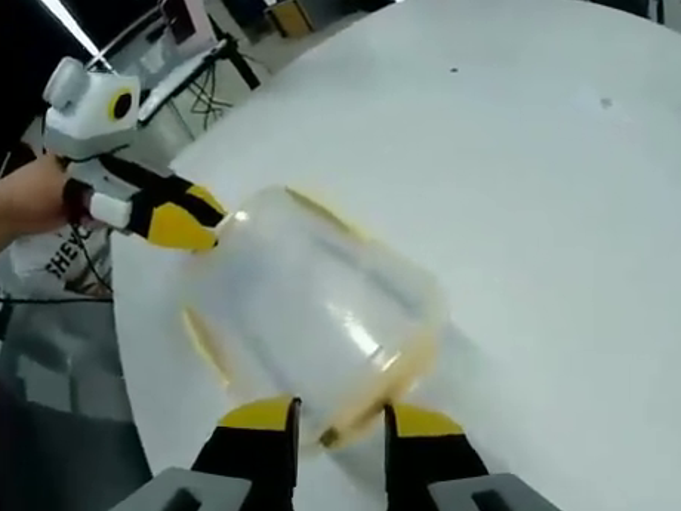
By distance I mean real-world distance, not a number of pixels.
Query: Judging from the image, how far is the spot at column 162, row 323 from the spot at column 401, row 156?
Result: About 32.7 cm.
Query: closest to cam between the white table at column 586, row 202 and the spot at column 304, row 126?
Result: The white table at column 586, row 202, I think.
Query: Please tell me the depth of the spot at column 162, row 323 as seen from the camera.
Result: Somewhere near 32.3 cm.
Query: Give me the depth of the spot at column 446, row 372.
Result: Around 17.6 cm.
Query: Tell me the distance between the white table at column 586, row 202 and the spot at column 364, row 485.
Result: Around 25.8 cm.
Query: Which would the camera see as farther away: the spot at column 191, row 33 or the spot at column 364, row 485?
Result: The spot at column 191, row 33 is deeper.
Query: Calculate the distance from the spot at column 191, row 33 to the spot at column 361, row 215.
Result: 76.7 cm or so.
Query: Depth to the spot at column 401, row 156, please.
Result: Around 30.2 cm.
